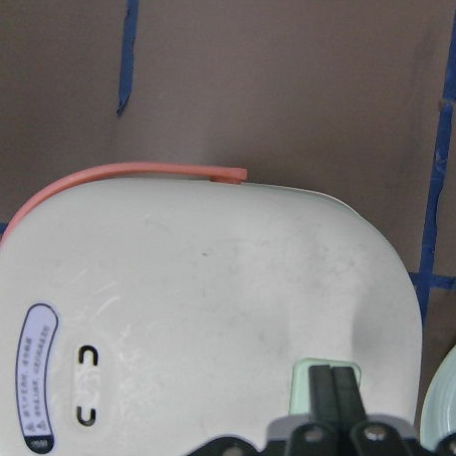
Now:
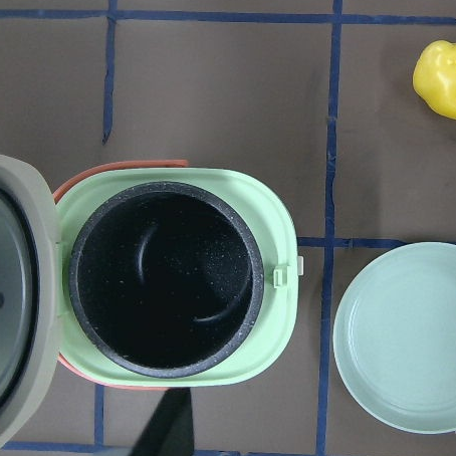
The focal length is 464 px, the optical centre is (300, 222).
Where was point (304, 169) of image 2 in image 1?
[400, 174]
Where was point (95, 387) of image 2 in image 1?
hidden
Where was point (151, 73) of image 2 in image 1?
[189, 19]
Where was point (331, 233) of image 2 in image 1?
[429, 268]
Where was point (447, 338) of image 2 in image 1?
out of view
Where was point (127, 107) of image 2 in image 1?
[152, 67]
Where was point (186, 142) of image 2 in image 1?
[233, 122]
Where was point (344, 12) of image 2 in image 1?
out of view
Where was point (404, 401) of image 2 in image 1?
out of view
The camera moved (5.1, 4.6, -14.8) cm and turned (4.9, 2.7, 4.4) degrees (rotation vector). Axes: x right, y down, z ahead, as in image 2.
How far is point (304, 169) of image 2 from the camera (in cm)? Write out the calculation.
In image 1: (400, 174)
Lens distortion: small
Without the rotation = (400, 174) rotated by (-4.9, -2.7, -4.4) degrees = (374, 207)
Parallax in x = 374 - 304 = 70 px
Pixels from centre = 374 - 300 = 74 px
Depth = (focal length * move right - pixels from centre * move ahead) / parallax = (464 * 5.1 - 74 * (-14.8)) / 70 = (2366.4 - (-1095.2)) / 70 = 3461.6 / 70 = 49.5 cm
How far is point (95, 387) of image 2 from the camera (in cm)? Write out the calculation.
In image 1: hidden, so can't triangulate
Estimated depth: about 51.1 cm
